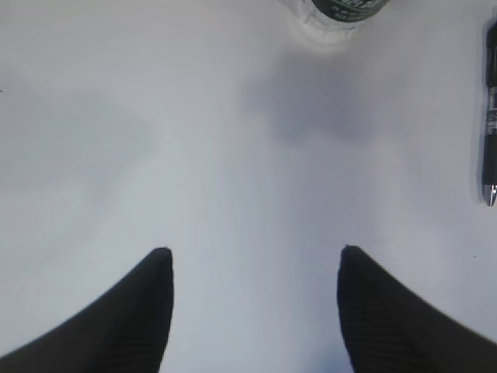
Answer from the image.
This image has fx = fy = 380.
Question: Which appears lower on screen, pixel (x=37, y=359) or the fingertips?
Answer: pixel (x=37, y=359)

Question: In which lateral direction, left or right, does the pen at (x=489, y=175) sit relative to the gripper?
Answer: right

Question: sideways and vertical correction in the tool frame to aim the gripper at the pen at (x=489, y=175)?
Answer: 17.0 centimeters right, 2.8 centimeters down

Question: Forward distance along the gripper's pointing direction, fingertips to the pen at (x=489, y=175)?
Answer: 15.8 centimeters

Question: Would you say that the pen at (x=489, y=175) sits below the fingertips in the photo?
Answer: no

